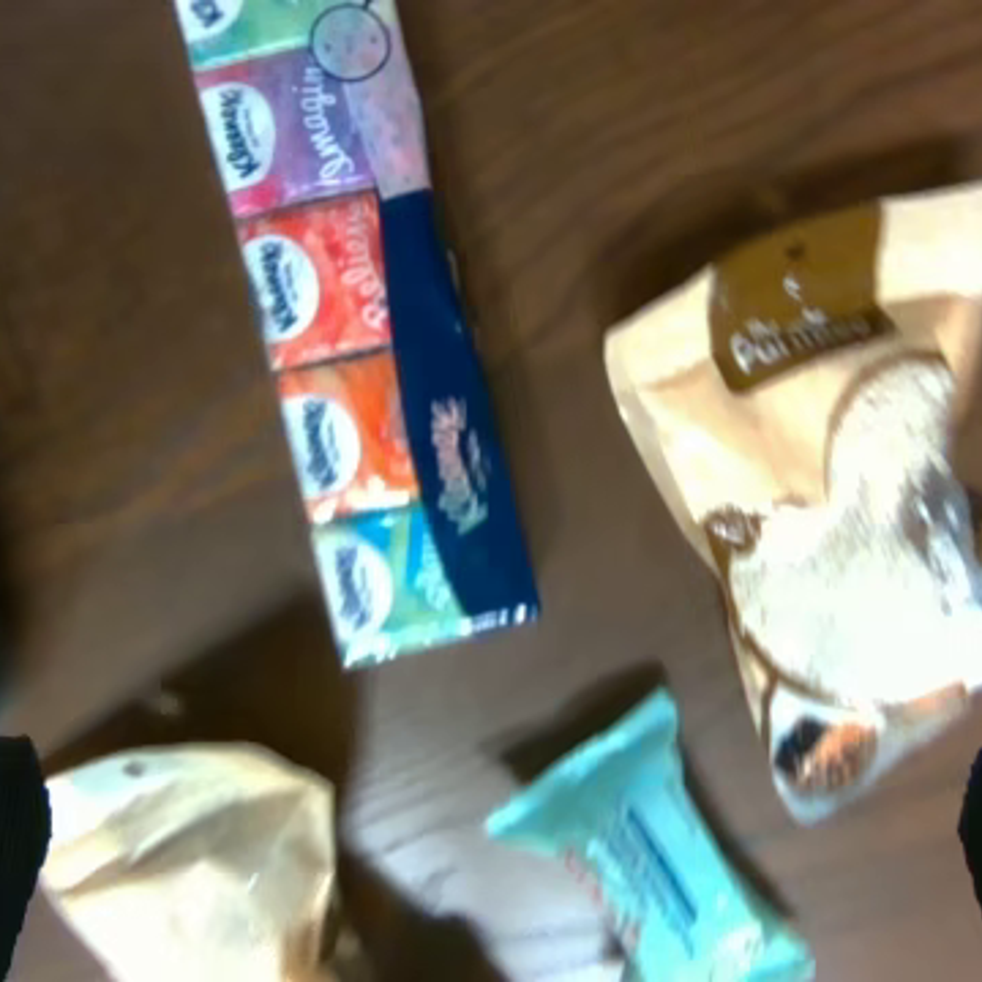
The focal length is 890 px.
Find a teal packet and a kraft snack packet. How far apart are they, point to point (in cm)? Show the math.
Teal packet: pixel (604, 816), depth ≈ 33.3 cm
Kraft snack packet: pixel (792, 369), depth ≈ 34.0 cm
Difference across the image ≈ 18.5 cm
Depth difference = 34.0 - 33.3 = 0.7 cm
Straight-line distance = √(difference across the image² + depth difference²) = √(18.5² + 0.7²) = 18.5 cm
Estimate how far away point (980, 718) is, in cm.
36.8
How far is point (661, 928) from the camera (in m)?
0.331
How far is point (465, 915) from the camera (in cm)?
37.6
